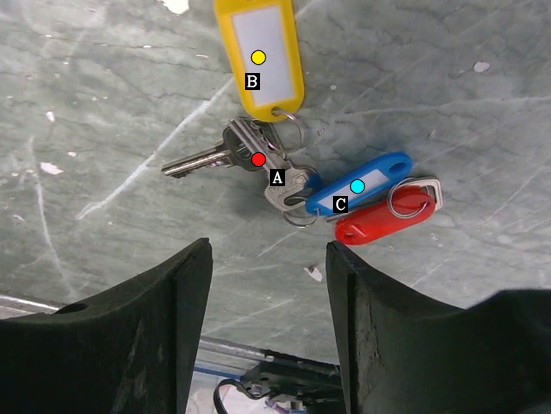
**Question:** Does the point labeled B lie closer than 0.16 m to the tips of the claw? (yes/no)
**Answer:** yes

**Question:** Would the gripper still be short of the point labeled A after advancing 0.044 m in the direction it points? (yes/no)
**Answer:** no

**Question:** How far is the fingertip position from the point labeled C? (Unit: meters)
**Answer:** 0.043

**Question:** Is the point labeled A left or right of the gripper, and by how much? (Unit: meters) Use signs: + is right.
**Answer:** -0.006

